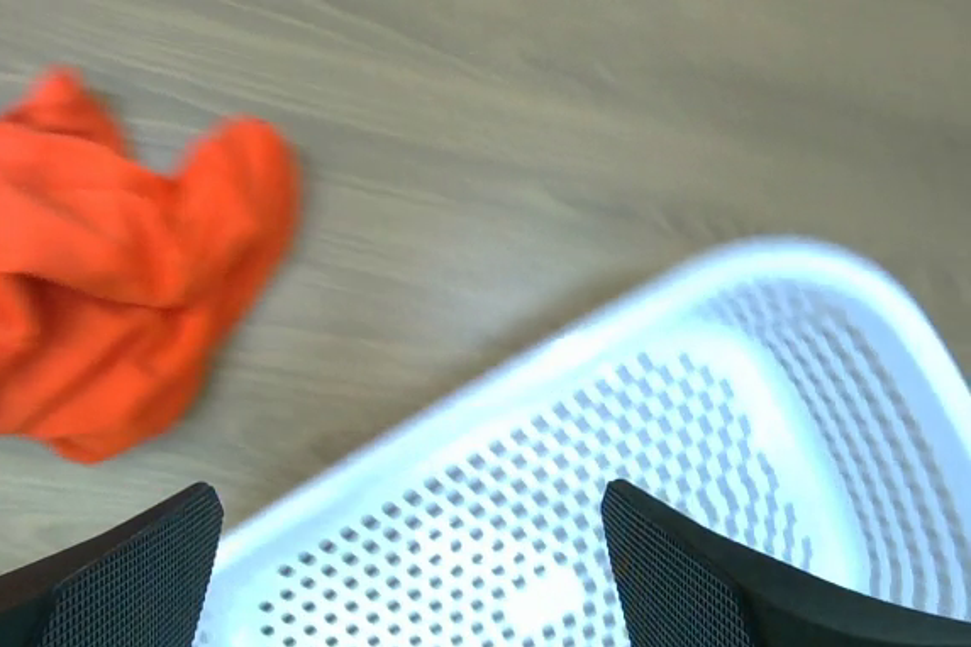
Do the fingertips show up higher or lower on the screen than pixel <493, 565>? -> higher
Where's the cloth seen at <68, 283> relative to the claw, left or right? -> left
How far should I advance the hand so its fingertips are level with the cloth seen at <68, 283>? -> 0.108 m
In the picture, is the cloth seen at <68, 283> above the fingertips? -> yes
